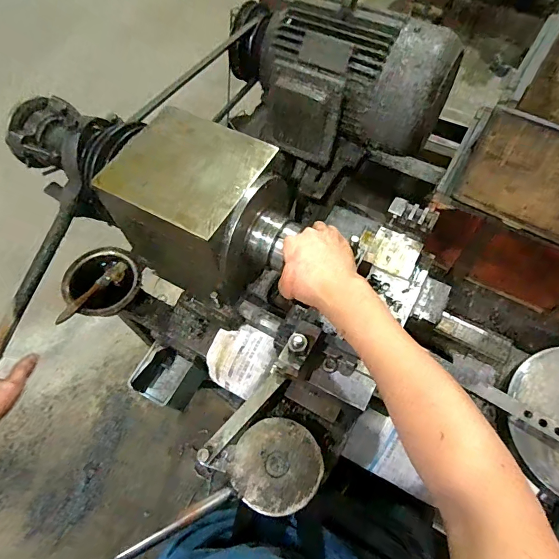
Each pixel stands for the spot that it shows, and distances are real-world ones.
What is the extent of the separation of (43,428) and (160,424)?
16.12 inches

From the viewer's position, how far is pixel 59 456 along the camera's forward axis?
4.210 ft

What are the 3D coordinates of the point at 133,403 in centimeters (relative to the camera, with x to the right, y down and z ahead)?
(-50.8, 43.5, 135.5)

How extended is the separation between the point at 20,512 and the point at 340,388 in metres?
1.307

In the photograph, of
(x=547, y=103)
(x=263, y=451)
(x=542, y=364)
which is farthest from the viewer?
(x=547, y=103)

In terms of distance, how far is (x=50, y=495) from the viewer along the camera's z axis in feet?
3.998

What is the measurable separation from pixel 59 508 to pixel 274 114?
1.302m

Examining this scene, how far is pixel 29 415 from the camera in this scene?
1360mm

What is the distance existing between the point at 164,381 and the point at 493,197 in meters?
0.608

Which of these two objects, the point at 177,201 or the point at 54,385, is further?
the point at 54,385

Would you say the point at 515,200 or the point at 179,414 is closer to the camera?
the point at 515,200

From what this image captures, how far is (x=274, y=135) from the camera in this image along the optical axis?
2.272 feet

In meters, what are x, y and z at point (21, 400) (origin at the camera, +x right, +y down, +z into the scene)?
(-0.923, 0.438, 1.394)

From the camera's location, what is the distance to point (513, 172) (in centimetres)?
51.0

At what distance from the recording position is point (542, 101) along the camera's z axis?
0.632 metres

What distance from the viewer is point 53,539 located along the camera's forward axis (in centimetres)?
114.6

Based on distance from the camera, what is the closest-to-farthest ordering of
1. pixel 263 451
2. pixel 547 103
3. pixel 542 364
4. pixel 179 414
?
pixel 263 451
pixel 542 364
pixel 547 103
pixel 179 414

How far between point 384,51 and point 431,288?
362 millimetres

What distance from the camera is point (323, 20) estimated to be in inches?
25.00

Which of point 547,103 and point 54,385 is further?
point 54,385

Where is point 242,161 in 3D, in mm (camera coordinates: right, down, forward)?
(-45, -138, 479)

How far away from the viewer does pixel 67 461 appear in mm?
1275

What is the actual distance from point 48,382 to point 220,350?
3.548ft
